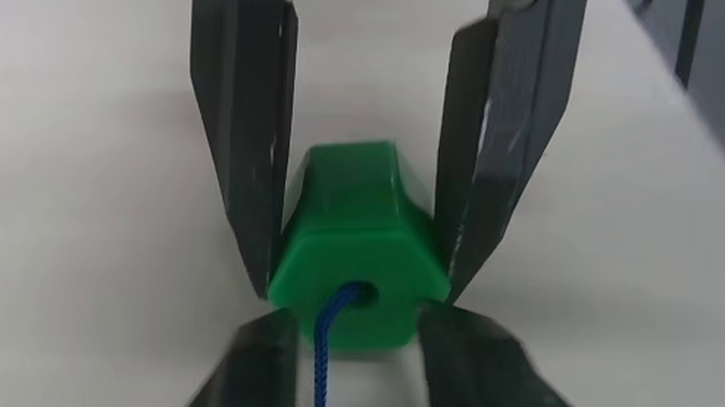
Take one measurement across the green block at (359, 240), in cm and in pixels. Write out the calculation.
Actual size ~ 3.7 cm
Edges: (359, 143), (359, 348)
Size in the image = 348 - 143 = 205 px
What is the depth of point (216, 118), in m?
0.090
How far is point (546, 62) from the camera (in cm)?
8.2
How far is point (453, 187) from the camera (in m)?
0.094
